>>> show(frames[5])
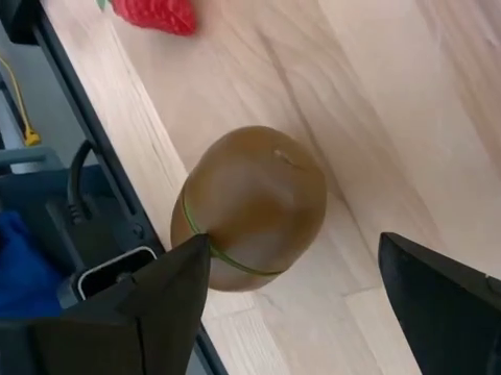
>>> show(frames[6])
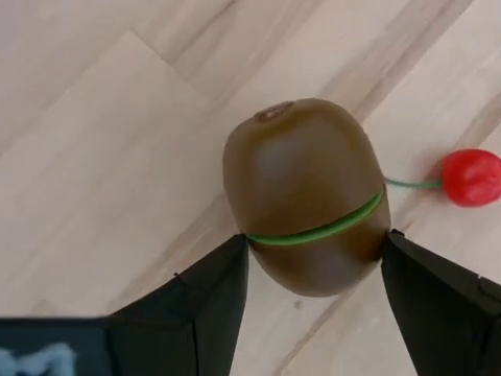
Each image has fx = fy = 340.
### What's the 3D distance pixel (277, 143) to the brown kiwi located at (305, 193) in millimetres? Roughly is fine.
16 mm

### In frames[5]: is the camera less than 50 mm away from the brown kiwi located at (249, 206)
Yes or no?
no

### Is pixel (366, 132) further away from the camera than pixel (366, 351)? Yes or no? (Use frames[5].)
no

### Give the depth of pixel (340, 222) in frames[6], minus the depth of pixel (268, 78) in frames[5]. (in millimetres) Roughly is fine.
-44 mm

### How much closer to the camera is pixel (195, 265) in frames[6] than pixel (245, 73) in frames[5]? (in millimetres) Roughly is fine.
61 mm

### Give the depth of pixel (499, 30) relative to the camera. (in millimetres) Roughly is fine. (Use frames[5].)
95 mm

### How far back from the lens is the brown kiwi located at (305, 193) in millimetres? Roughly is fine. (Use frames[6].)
92 mm

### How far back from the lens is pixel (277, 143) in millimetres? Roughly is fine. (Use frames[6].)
93 mm

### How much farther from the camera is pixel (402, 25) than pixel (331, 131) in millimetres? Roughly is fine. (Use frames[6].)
47 mm

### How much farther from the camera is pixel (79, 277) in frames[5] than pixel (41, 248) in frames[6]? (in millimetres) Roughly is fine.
24 mm

